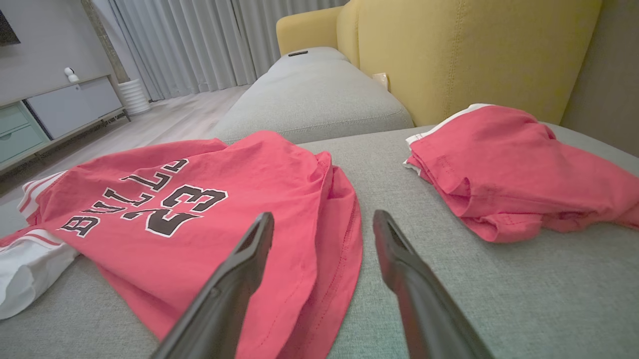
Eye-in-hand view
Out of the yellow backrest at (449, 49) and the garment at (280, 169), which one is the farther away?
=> The yellow backrest
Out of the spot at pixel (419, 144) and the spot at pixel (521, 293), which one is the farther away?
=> The spot at pixel (419, 144)
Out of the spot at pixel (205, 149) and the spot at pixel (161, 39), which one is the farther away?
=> The spot at pixel (161, 39)
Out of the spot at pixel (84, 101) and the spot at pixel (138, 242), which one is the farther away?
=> The spot at pixel (84, 101)
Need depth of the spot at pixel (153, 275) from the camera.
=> 7.0 in
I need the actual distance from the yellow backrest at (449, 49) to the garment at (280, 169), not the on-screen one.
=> 17.9 in
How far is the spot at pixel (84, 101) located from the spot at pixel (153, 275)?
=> 115.3 in
